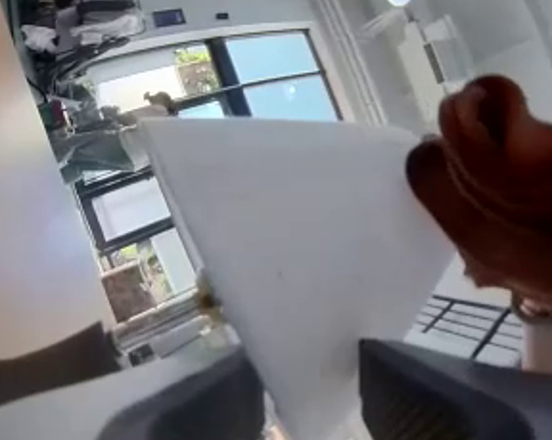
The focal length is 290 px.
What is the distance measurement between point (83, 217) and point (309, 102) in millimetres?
3630

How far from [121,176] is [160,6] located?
233.6 cm

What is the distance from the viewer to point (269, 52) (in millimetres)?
4189

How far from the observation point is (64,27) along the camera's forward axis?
2480 millimetres

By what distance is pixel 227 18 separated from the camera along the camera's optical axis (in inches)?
140.98

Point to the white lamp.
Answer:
(290, 274)

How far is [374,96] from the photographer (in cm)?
410.0

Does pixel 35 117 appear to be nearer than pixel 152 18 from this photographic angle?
Yes

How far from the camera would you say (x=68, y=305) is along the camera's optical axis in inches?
14.82

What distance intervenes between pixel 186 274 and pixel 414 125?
4.37m

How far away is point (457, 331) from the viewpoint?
2.63 meters

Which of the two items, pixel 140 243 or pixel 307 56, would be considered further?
pixel 307 56

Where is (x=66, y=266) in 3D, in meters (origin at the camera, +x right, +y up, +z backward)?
(-0.349, -0.081, -0.429)

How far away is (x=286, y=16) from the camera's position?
157.08 inches

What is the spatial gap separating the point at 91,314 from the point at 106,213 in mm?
3347

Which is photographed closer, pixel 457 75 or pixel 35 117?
pixel 35 117

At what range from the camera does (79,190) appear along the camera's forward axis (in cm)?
313.9

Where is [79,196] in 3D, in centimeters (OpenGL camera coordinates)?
(-235.8, 26.3, -313.8)
